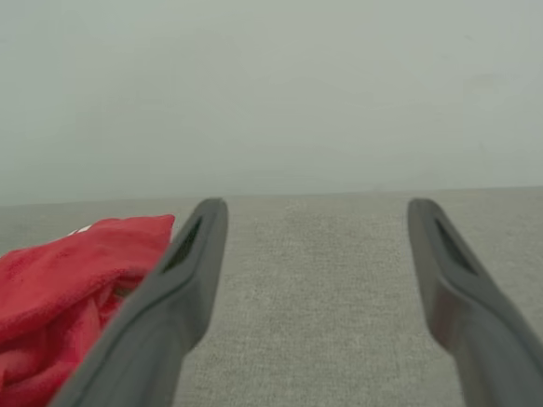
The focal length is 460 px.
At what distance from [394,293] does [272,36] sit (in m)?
0.401

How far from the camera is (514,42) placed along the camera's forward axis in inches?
20.65

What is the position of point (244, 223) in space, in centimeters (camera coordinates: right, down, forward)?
(-2.4, 1.8, 41.0)

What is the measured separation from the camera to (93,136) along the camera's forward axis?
688 millimetres

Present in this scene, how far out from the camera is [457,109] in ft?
1.886

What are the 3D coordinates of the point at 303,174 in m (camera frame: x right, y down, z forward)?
(0.046, -0.043, 0.657)

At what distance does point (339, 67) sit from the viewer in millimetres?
578

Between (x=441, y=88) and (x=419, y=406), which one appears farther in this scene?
(x=441, y=88)

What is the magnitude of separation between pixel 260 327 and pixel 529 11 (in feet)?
1.622

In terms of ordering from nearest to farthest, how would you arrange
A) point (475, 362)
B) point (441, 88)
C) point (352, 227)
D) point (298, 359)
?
point (475, 362) → point (298, 359) → point (352, 227) → point (441, 88)

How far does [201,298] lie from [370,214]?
0.335 metres

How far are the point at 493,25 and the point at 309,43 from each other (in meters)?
0.228

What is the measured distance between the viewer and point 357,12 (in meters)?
0.544

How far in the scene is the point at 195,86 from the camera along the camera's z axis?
0.625m

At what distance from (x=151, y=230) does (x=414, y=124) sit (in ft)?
1.310

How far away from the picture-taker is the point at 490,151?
1.944ft

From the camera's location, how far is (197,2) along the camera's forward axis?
574 millimetres

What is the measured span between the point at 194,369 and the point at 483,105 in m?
0.496

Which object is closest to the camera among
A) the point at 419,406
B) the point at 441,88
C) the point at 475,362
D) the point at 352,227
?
the point at 475,362

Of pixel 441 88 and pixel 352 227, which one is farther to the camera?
pixel 441 88

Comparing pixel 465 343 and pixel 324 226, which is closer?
pixel 465 343

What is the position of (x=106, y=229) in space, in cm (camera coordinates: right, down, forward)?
(-11.1, 1.7, 31.8)

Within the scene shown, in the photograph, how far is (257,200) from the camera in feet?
1.515
